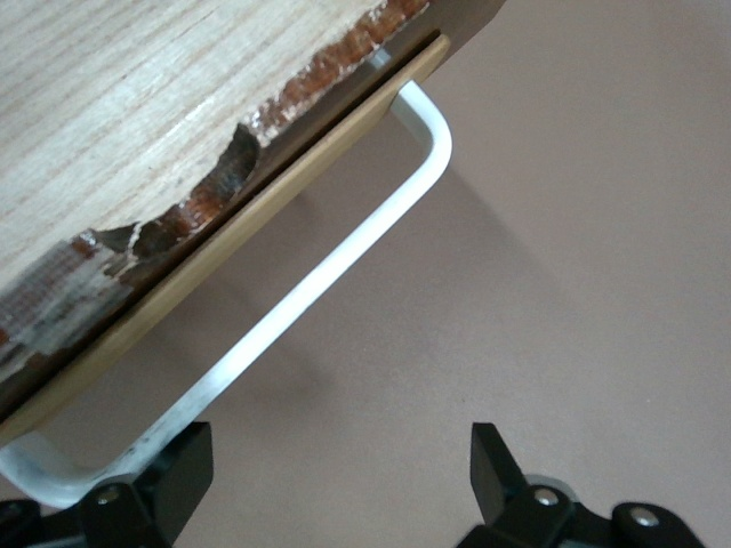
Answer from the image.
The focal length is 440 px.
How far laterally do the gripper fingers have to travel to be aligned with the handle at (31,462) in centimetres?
8.7 centimeters to the left

